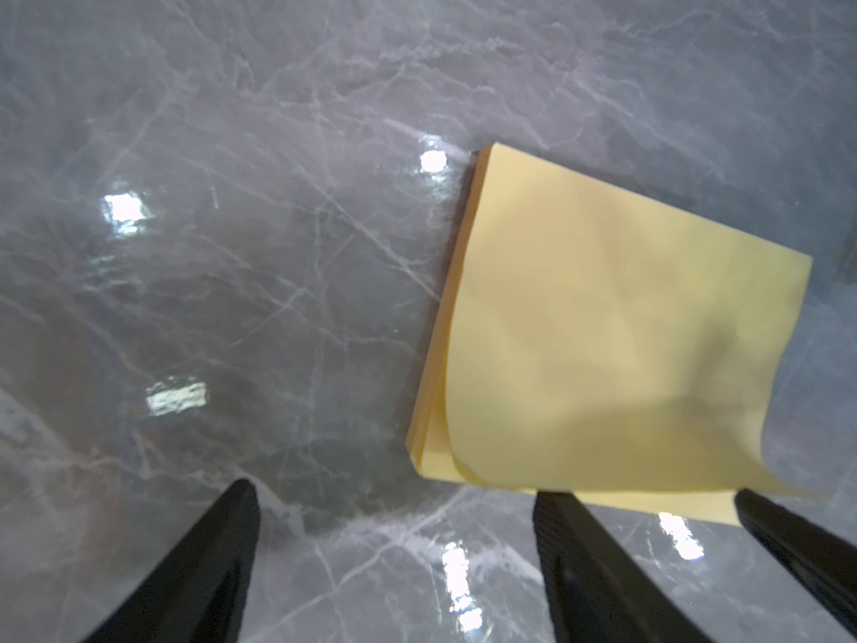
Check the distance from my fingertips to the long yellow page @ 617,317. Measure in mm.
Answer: 69
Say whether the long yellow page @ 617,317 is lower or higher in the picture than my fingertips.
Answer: higher
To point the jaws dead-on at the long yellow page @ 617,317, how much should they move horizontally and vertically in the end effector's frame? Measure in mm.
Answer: right by 57, then up by 28
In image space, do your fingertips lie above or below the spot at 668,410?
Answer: below
